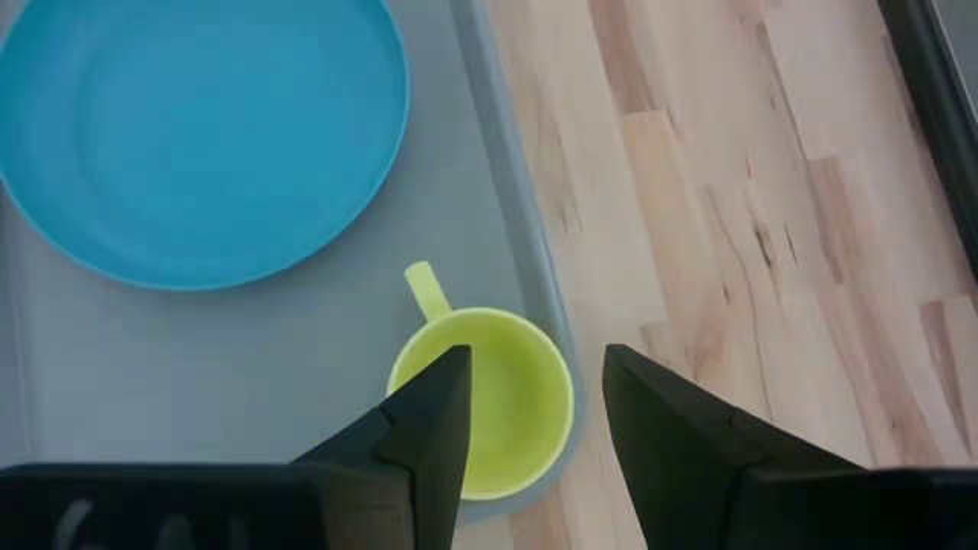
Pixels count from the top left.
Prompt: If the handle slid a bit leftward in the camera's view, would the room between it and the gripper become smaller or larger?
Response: larger

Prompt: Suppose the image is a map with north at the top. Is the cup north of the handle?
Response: no

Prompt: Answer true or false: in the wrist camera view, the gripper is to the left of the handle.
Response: false

